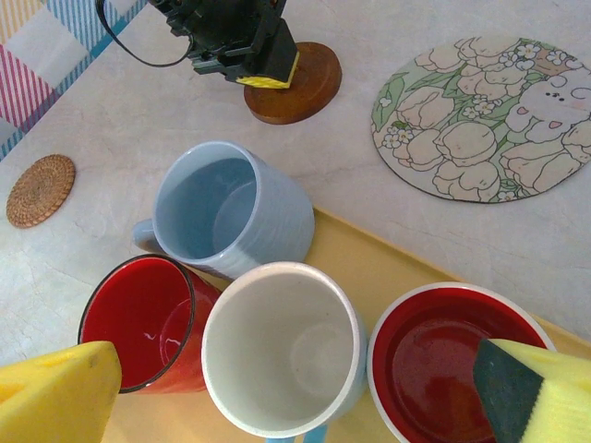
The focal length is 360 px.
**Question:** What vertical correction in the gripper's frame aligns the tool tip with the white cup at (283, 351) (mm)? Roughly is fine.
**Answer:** down: 126 millimeters

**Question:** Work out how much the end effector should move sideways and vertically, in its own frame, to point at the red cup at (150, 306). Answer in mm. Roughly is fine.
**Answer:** left: 115 millimeters and down: 116 millimeters

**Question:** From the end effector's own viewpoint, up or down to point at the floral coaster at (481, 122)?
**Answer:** up

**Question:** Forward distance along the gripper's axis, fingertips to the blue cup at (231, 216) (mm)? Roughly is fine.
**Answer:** 233 millimeters

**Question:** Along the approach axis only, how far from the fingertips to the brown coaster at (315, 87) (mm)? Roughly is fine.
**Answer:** 328 millimeters

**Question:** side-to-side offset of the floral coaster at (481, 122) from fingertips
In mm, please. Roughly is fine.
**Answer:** right: 160 millimeters

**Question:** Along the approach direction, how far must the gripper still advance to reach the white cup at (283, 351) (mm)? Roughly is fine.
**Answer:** 126 millimeters

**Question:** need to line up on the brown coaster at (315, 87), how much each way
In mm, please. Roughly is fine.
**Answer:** right: 22 millimeters and up: 33 millimeters

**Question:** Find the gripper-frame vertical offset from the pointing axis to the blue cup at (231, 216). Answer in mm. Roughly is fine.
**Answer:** down: 69 millimeters

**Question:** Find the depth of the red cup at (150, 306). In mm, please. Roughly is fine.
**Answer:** 290 millimeters

